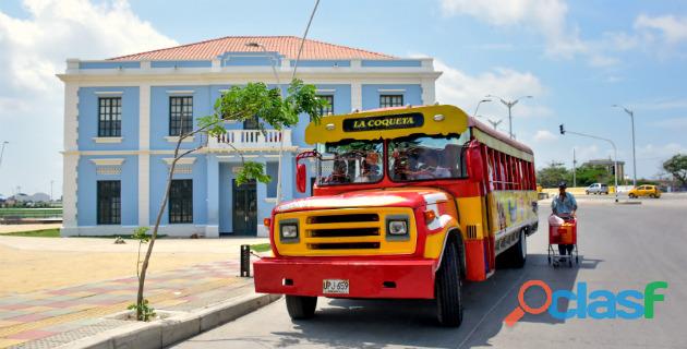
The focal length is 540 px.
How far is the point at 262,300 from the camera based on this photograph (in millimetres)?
8773

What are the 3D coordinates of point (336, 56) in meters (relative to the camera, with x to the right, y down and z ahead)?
(-0.41, -6.81, 31.17)

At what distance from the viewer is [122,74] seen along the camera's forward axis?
28.0 meters

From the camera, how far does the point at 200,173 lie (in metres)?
27.8

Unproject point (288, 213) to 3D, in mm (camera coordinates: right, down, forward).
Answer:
(-675, 474, 6633)

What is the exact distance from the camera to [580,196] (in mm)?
68750

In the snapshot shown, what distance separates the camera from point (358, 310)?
26.1 feet

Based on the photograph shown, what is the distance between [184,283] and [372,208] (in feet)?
18.6

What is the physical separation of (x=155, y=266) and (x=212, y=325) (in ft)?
23.5

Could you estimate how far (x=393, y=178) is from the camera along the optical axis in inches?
294

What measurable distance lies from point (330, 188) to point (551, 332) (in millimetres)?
3457

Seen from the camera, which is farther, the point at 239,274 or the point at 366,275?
the point at 239,274

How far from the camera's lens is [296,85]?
25.0 feet

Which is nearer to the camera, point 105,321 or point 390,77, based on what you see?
point 105,321

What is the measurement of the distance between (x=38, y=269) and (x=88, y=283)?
3711mm

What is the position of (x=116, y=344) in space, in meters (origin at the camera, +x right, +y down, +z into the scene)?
(-2.31, 1.72, 5.50)

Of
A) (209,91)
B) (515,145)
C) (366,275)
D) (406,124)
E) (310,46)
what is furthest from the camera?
(310,46)

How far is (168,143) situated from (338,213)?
77.6 feet

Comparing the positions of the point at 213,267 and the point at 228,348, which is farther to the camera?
the point at 213,267

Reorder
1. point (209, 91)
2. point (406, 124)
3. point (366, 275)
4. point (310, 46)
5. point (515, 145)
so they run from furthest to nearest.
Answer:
point (310, 46)
point (209, 91)
point (515, 145)
point (406, 124)
point (366, 275)

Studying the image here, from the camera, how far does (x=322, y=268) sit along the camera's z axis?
6.24 metres

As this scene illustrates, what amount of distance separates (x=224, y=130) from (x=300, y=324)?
2.81 m

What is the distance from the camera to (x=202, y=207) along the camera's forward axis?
90.6 feet
